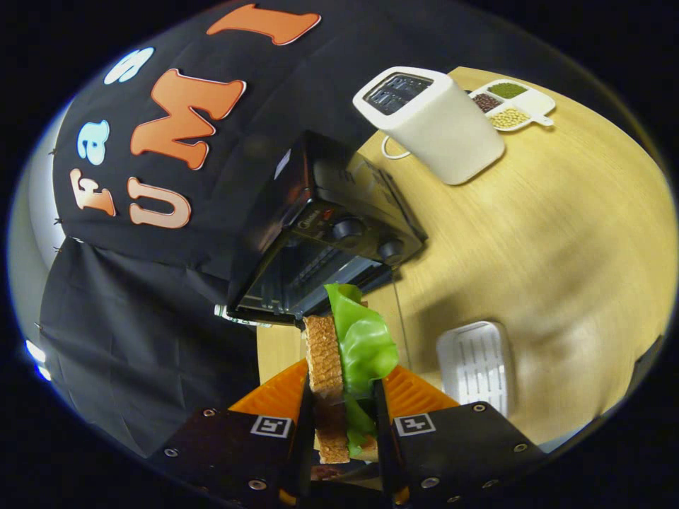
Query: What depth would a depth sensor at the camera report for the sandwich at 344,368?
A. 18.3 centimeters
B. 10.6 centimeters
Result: B
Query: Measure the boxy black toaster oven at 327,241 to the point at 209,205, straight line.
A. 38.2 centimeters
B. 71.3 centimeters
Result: B
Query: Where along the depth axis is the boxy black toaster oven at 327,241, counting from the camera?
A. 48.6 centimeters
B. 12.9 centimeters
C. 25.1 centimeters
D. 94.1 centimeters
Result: C
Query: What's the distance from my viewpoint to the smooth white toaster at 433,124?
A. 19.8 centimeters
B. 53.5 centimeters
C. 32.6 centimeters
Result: A
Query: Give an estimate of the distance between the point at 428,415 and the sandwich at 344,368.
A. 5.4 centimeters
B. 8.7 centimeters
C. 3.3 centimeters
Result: A
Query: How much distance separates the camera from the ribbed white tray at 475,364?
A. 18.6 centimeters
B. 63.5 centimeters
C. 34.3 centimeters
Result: A
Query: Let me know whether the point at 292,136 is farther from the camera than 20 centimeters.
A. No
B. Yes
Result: B
